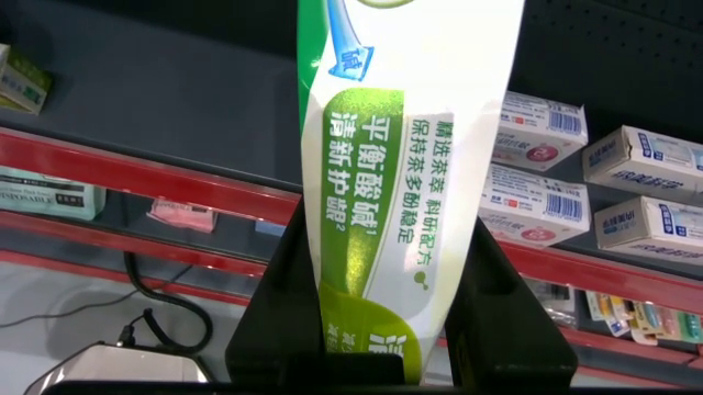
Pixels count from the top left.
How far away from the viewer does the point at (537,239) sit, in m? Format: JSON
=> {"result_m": 0.331}
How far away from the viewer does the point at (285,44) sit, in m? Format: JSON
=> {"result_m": 0.343}
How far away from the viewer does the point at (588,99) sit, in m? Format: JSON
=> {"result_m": 0.416}
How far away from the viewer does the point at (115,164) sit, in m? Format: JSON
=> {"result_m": 0.296}
